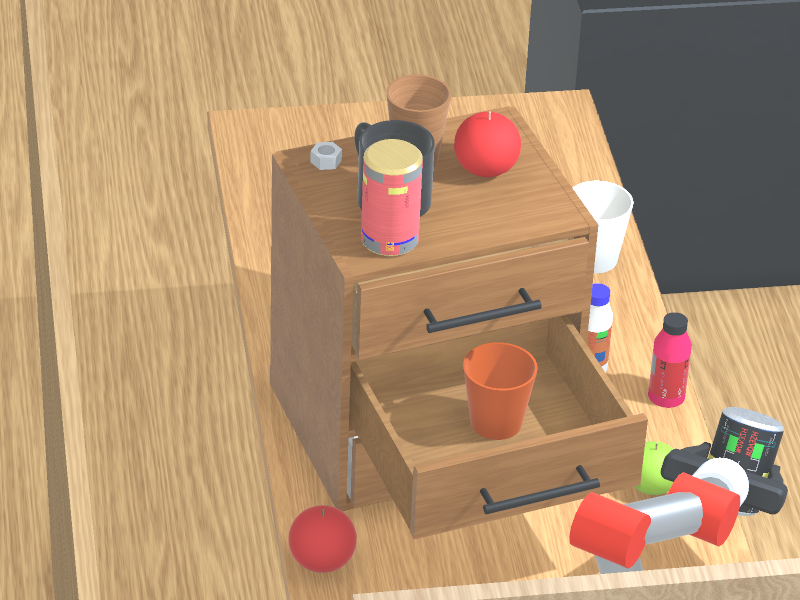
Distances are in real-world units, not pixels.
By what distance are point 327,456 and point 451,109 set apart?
827mm

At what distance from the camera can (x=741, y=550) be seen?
11.303ft

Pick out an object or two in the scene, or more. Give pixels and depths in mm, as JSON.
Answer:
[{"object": "bottle", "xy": [670, 362], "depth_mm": 3597}, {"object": "cup", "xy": [498, 388], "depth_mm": 3420}]

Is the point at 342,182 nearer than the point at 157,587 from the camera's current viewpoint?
Yes

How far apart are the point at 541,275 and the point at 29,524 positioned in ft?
5.33

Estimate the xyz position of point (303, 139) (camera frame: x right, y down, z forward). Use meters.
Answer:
(-0.136, -0.225, 4.065)

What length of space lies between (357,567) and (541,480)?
26.9cm

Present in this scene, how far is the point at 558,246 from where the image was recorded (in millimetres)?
3328

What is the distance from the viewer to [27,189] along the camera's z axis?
542.2 centimetres

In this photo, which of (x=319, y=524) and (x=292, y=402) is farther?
(x=292, y=402)

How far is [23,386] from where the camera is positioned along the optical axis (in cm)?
498.3

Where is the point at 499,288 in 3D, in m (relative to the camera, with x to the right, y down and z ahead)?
(0.114, -0.013, 3.329)

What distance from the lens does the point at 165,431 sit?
16.092ft

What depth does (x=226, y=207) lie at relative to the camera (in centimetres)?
393.6

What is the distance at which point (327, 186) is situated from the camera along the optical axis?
338.1 centimetres

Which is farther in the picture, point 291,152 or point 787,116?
point 787,116

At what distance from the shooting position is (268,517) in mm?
4748

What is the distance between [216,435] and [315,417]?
1.44m
